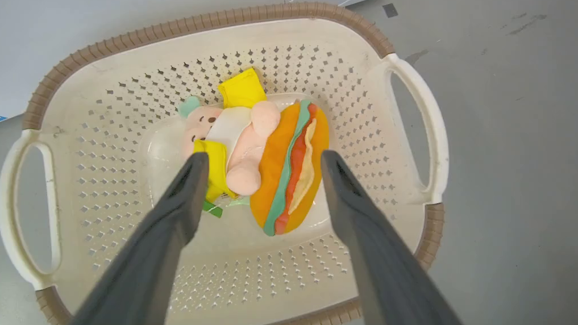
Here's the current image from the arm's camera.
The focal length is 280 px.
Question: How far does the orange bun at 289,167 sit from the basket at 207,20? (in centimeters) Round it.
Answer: 15 cm

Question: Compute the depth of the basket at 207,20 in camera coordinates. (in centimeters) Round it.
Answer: 21 cm

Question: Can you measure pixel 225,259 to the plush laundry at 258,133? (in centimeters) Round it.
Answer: 16 cm

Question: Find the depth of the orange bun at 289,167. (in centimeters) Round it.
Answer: 27 cm

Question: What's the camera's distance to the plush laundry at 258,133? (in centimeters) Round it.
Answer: 28 cm

